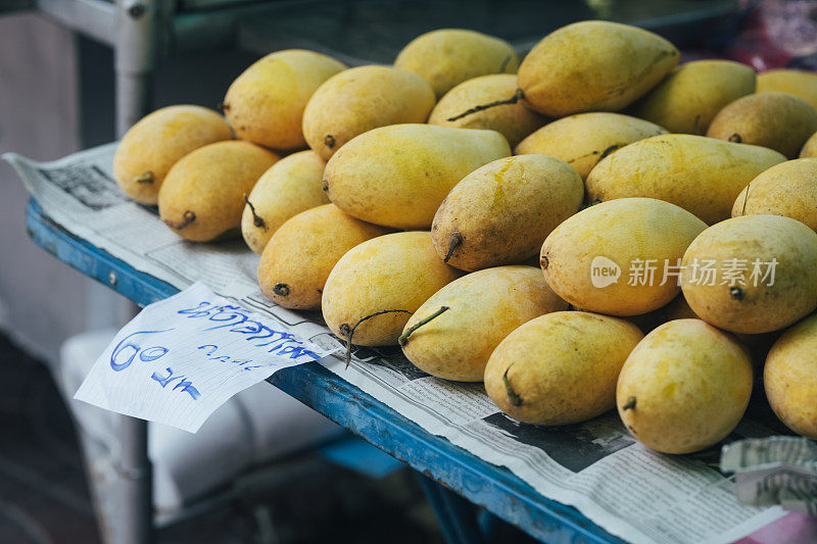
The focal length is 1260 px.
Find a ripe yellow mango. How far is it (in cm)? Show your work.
Position in the image: (681, 172)
Opposite edges: (587, 177), (783, 160)
Size in the image = √((783 − 587)² + (177 − 160)²) = 197 px
Real size ≈ 13.2 cm
Depth = focal length × real size ÷ size in the image = 1260 × 13.2 ÷ 197 = 84.4 cm
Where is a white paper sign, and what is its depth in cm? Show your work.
Position in the image: (190, 358)
Opposite edges: (80, 387), (321, 348)
Size in the image = √((321 − 80)² + (387 − 348)²) = 244 px
Real size ≈ 16.1 cm
Depth = focal length × real size ÷ size in the image = 1260 × 16.1 ÷ 244 = 83.1 cm
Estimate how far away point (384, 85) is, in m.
0.955
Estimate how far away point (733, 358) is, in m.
0.730
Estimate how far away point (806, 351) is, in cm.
72.1
